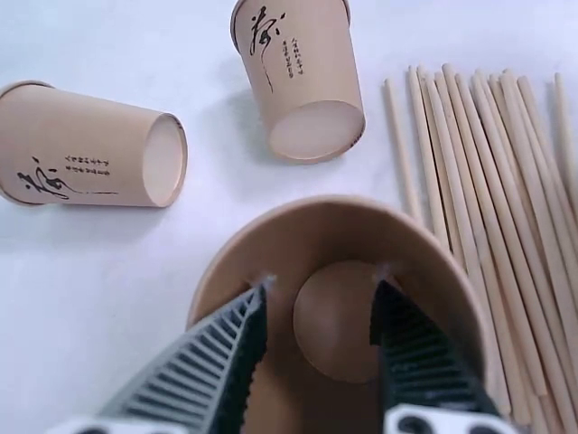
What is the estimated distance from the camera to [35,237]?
0.257 meters

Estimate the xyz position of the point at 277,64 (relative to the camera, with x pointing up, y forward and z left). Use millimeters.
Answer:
(78, 209, 6)

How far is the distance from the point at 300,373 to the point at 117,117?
0.158 metres

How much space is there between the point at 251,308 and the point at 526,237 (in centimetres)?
14.1

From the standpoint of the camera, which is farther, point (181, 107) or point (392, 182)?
point (181, 107)

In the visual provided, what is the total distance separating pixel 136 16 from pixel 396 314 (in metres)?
0.378

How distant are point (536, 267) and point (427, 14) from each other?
19.8cm

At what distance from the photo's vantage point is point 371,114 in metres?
0.252

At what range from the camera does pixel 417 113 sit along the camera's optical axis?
0.242 metres

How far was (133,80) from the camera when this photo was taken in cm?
32.3

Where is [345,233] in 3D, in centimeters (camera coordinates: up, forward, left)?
(-0.6, 14.1, -1.9)

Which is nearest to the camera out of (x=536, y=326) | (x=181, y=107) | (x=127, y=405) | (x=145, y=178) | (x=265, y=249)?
(x=127, y=405)

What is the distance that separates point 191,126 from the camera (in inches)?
11.09

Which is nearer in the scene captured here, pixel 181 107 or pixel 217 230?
pixel 217 230

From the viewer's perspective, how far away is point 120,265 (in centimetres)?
23.2

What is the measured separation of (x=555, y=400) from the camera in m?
0.155

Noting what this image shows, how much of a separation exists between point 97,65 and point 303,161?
222mm

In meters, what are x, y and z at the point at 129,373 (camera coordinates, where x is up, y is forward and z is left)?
(-0.076, 0.198, 0.078)

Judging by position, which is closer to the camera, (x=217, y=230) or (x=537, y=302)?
(x=537, y=302)

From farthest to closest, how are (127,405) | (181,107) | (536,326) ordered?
(181,107), (536,326), (127,405)

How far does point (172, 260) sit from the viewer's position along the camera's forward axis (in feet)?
0.745

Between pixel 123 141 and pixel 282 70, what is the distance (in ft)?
0.289

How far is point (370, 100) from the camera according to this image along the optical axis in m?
0.258
